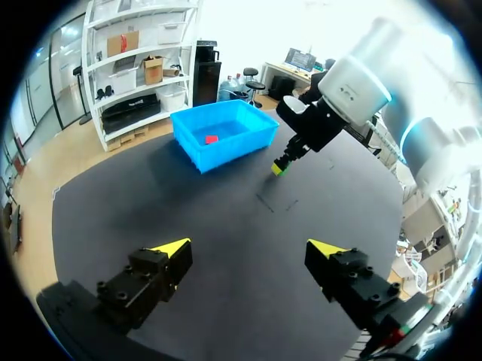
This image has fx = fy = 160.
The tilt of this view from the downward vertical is 41 deg.
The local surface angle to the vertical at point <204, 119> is 5 deg.
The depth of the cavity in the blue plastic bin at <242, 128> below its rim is 3 in.
